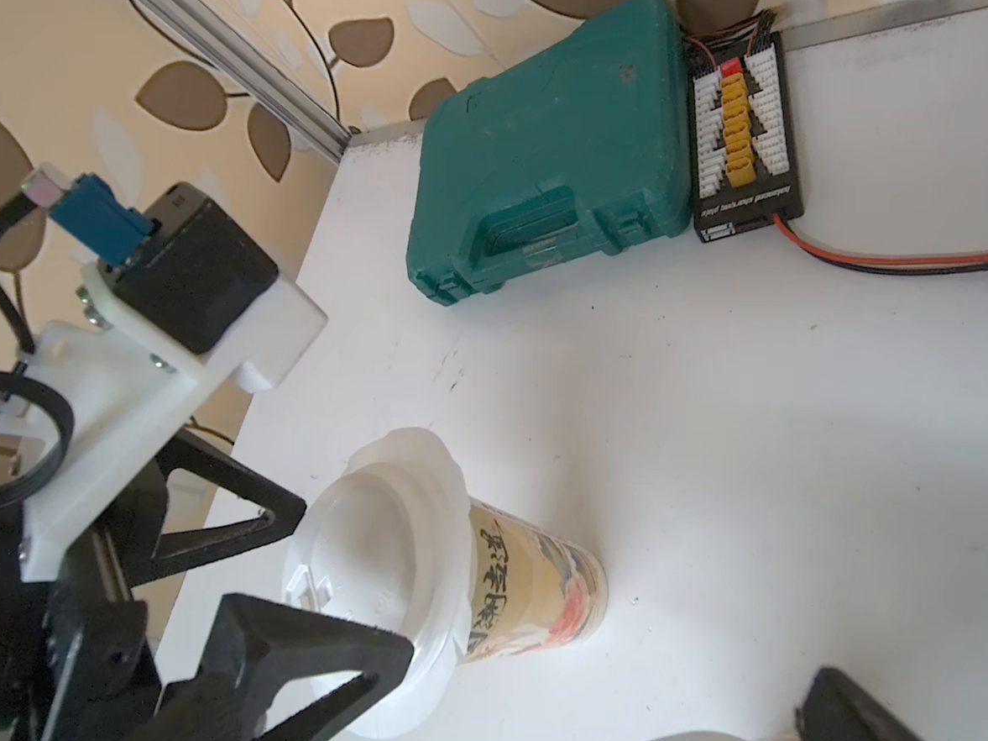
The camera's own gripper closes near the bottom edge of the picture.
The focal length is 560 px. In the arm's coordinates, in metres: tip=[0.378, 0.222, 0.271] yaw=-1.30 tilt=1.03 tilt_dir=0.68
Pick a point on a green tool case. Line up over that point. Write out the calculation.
Green tool case: pixel (548, 153)
Going straight down, the gripper lands at: (792, 684)
Offset right in the image: about -0.101 m
Offset up in the image: about 0.350 m
Image right, in the arm's axes = (cos(yaw), sin(yaw)) = (cos(-1.30), sin(-1.30)) = (0.267, -0.964)
Image up, in the arm's axes = (-sin(yaw), cos(yaw)) = (0.964, 0.267)
Move = offset right * image right + offset up * image up = -0.101 * (0.267, -0.964) + 0.350 * (0.964, 0.267) = (0.310, 0.191) m
New position = tip + move = (0.378, 0.222) + (0.310, 0.191) = (0.688, 0.413) m
Length of the move = sqrt(0.310^2 + 0.191^2) = 0.364 m
Already lined up (within 0.02 m)? 0.364 >= 0.02, so no
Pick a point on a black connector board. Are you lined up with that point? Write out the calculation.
Black connector board: pixel (742, 142)
Going straight down, the gripper lands at: (792, 684)
Offset right in the image: about 0.033 m (measured parallel to the ground, though from here the point appears left of the landing spot)
Offset up in the image: about 0.312 m
Image right, in the arm's axes = (cos(yaw), sin(yaw)) = (cos(-1.30), sin(-1.30)) = (0.267, -0.964)
Image up, in the arm's axes = (-sin(yaw), cos(yaw)) = (0.964, 0.267)
Move = offset right * image right + offset up * image up = 0.033 * (0.267, -0.964) + 0.312 * (0.964, 0.267) = (0.310, 0.051) m
New position = tip + move = (0.378, 0.222) + (0.310, 0.051) = (0.688, 0.273) m
Length of the move = sqrt(0.310^2 + 0.051^2) = 0.314 m
Lined up (within 0.02 m)? 0.314 >= 0.02, so no
